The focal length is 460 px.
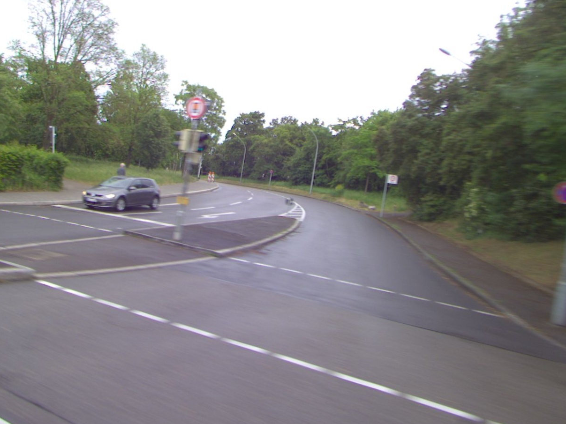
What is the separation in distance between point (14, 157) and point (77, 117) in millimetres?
18486

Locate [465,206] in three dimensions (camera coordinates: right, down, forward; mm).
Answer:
(8900, -248, 24249)

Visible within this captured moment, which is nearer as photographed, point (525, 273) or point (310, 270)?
point (310, 270)

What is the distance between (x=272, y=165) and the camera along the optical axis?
250 ft

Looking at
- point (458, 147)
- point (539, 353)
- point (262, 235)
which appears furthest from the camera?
point (458, 147)

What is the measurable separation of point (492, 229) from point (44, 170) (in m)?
21.0

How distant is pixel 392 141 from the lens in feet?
113

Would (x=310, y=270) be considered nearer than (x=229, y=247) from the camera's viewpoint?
Yes

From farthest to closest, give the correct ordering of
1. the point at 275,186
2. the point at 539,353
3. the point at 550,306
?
the point at 275,186 → the point at 550,306 → the point at 539,353

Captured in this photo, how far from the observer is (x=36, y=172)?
22.5 meters

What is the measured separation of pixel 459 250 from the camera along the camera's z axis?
66.9 feet

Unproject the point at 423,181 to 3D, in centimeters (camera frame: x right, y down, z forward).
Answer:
(932, -202, 3270)

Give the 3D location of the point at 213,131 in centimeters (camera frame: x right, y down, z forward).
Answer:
(-705, -780, 4592)

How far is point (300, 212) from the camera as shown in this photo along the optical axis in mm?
30556

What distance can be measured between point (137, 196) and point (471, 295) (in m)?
13.9

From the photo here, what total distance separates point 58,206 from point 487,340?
17.3 metres

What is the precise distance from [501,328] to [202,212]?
16.9 m

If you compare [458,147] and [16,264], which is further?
[458,147]

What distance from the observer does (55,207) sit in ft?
61.2

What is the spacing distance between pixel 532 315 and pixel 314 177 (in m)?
55.9

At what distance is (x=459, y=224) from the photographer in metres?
26.3

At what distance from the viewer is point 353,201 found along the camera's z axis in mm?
48202

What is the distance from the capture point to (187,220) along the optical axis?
62.2 feet
